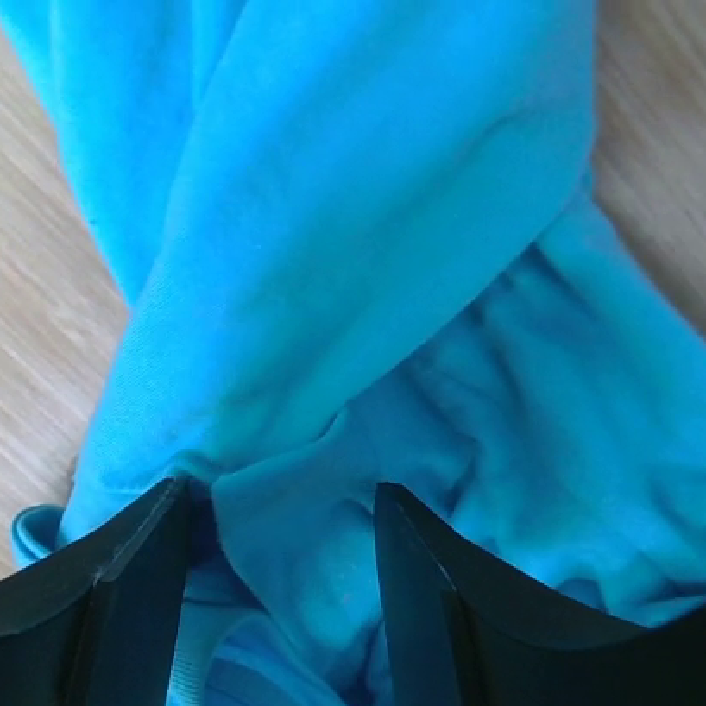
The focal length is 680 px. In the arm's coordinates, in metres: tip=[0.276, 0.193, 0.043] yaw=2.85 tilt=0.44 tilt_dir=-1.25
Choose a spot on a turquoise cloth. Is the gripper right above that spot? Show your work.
Turquoise cloth: pixel (378, 280)
Going straight down, the gripper lands at: (278, 495)
Gap right in the image: about 0.018 m
Gap up in the image: about 0.049 m
Image right, in the arm's axes = (cos(yaw), sin(yaw)) = (cos(2.85), sin(2.85)) = (-0.958, 0.287)
Image up, in the arm's axes = (-sin(yaw), cos(yaw)) = (-0.287, -0.958)
Move = gap right * image right + gap up * image up = 0.018 * (-0.958, 0.287) + 0.049 * (-0.287, -0.958) = (-0.031, -0.042) m
New position = tip + move = (0.276, 0.193) + (-0.031, -0.042) = (0.245, 0.151) m
Distance to move = sqrt((-0.031)^2 + (-0.042)^2) = 0.052 m
Lined up (within 0.02 m)? 0.052 >= 0.02, so no
